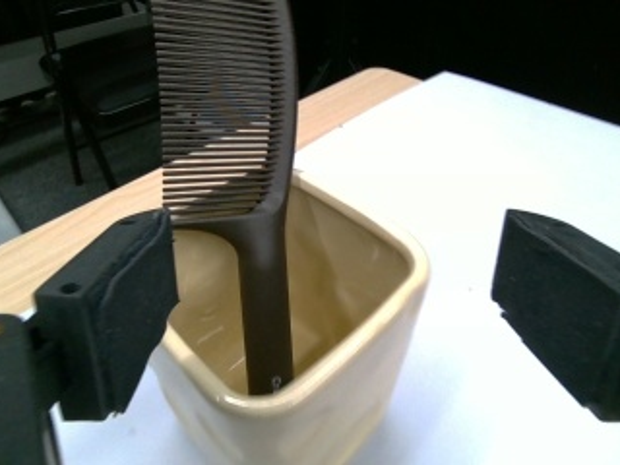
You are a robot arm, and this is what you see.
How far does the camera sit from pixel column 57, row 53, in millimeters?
about 896 mm
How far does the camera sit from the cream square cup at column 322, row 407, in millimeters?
about 112 mm
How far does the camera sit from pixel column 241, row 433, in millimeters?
about 106 mm
